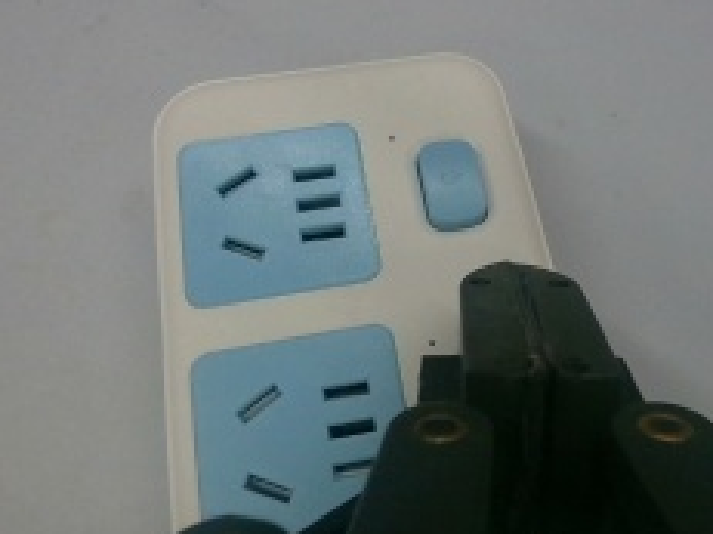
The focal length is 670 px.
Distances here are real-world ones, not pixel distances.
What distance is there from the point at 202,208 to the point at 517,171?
60 mm

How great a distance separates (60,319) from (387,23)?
109 mm

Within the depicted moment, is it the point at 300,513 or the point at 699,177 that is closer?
the point at 300,513

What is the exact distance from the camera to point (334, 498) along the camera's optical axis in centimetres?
10.7

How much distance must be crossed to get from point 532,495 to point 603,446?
0.037 feet

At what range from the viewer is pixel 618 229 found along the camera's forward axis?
154mm

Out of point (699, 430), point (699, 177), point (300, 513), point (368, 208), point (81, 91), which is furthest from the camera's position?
point (81, 91)

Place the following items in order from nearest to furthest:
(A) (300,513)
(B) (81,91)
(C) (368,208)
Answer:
(A) (300,513) → (C) (368,208) → (B) (81,91)

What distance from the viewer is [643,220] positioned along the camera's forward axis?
0.507 ft

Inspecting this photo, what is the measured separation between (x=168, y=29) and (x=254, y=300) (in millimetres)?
98

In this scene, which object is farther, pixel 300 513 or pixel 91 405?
pixel 91 405

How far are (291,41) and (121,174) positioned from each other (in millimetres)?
55

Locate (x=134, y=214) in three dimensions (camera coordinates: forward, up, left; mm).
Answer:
(164, 12, 50)

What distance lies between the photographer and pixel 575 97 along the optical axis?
0.17 meters

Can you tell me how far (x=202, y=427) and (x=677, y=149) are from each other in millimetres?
129

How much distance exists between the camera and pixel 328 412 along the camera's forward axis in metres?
0.11

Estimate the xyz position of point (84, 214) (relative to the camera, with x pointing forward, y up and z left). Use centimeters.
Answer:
(16.5, 1.2, 6.1)

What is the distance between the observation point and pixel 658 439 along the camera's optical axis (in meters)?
0.07

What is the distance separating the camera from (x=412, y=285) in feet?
0.40

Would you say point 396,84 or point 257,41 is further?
point 257,41

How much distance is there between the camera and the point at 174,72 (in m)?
0.18

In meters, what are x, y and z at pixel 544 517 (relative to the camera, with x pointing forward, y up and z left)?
(0.075, -0.029, -0.022)

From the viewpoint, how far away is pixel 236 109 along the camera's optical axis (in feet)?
0.46
